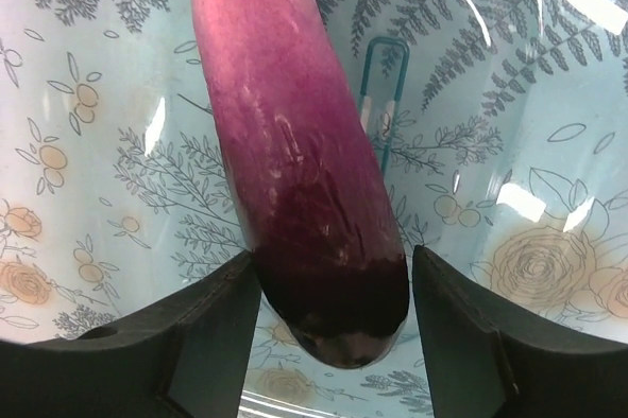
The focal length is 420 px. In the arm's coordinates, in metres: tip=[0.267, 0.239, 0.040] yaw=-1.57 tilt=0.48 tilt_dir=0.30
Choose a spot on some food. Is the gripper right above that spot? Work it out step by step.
Food: at (305, 181)
Going straight down, the gripper lands at: (336, 256)
Gap right in the image ≈ -0.003 m
Gap up in the image ≈ 0.039 m
Image right, in the arm's axes = (cos(yaw), sin(yaw)) = (cos(-1.57), sin(-1.57)) = (0.001, -1.000)
Image up, in the arm's axes = (-sin(yaw), cos(yaw)) = (1.000, 0.001)
Move = gap right · image right + gap up · image up = -0.003 · (0.001, -1.000) + 0.039 · (1.000, 0.001) = (0.039, 0.003) m
Target = tip + move = (0.267, 0.239) + (0.039, 0.003) = (0.306, 0.242) m
Length of the move = √(0.039² + 0.003²) = 0.039 m
Lined up (within 0.02 m)? 0.039 ≥ 0.02, so no
